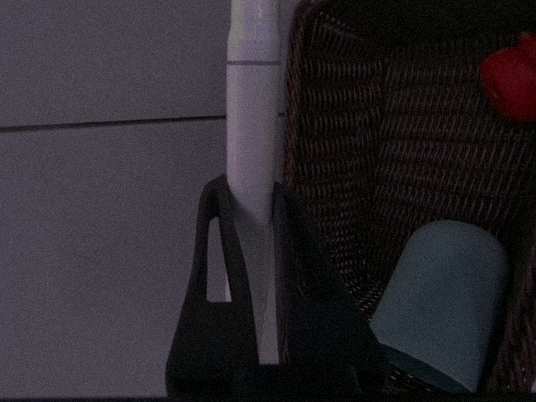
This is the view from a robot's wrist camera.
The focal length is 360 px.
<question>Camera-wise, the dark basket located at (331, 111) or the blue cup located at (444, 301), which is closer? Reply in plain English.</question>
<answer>The blue cup sits closer.</answer>
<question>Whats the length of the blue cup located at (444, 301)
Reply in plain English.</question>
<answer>around 0.116 m</answer>
